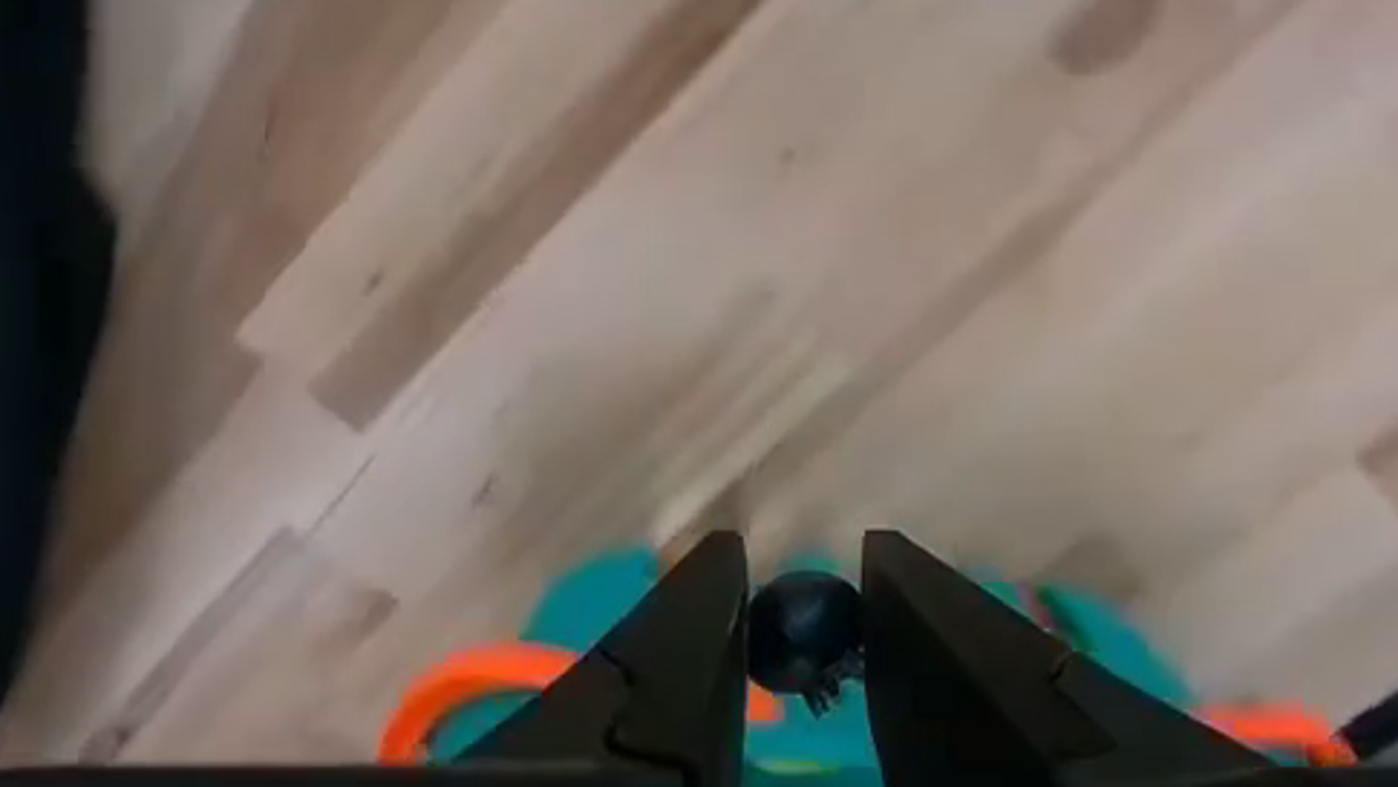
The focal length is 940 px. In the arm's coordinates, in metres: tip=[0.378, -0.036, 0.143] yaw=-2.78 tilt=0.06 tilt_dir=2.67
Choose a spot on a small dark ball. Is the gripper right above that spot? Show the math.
Small dark ball: at (805, 606)
Where the gripper would land: (749, 267)
Offset right in the image ~ -0.001 m
Offset up in the image ~ -0.003 m
Image right, in the arm's axes = (cos(yaw), sin(yaw)) = (cos(-2.78), sin(-2.78)) = (-0.935, -0.354)
Image up, in the arm's axes = (-sin(yaw), cos(yaw)) = (0.354, -0.935)
Move = offset right * image right + offset up * image up = -0.001 * (-0.935, -0.354) + (-0.003) * (0.354, -0.935) = (0.000, 0.003) m
Goal = tip + move = (0.378, -0.036) + (0.000, 0.003) = (0.378, -0.033) m
Length of the move = sqrt(0.000**2 + 0.003**2) = 0.003 m
Lined up (within 0.02 m)? 0.003 < 0.02, so yes
